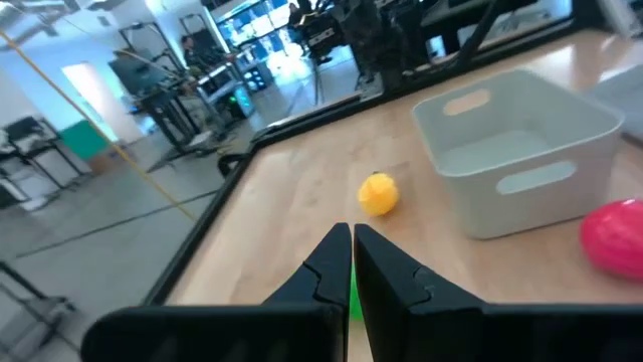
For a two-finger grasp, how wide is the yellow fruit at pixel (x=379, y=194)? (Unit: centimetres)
Approximately 4.7 cm

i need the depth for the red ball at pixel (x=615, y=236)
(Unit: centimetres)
Approximately 21.4 cm

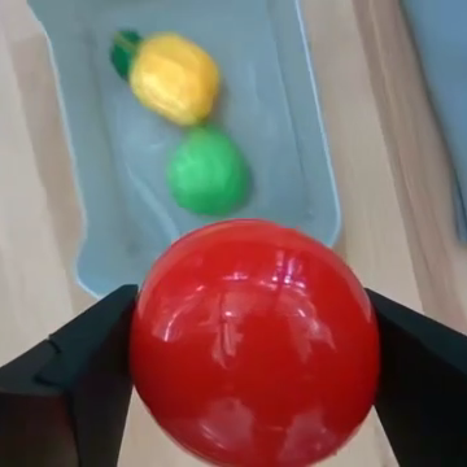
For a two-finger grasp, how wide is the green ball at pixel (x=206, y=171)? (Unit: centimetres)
Approximately 4.9 cm

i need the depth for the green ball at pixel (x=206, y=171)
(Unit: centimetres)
Approximately 23.7 cm

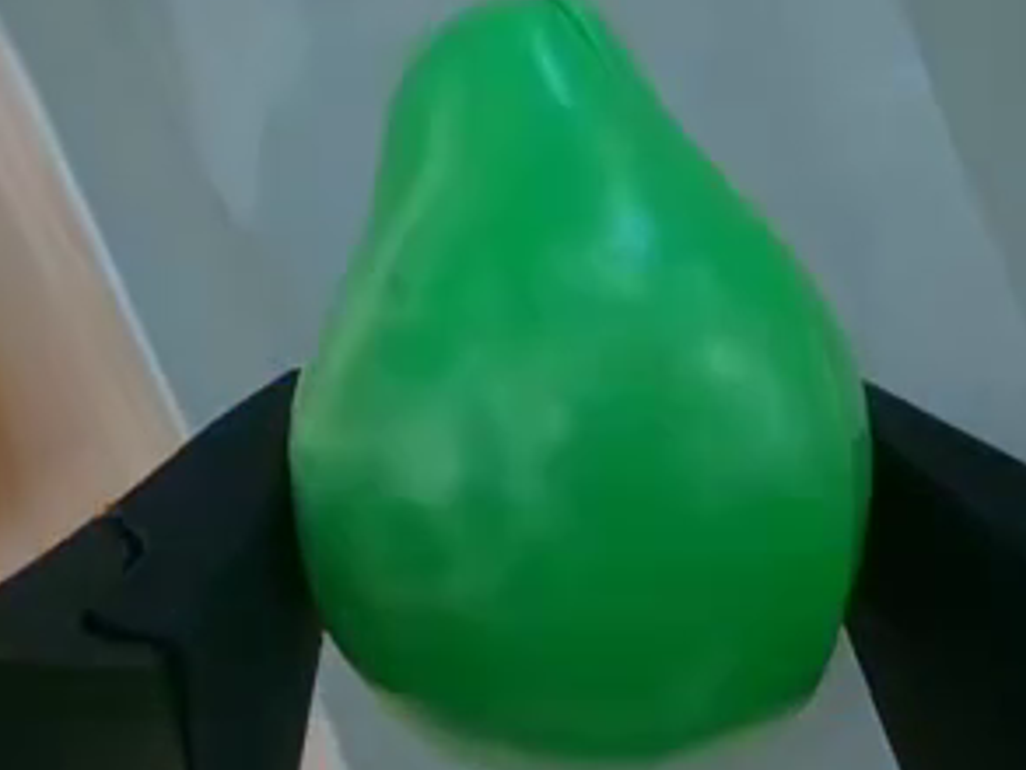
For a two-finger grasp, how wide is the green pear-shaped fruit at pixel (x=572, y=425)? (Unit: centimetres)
Approximately 4.2 cm

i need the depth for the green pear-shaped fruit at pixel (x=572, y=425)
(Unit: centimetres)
Approximately 7.3 cm

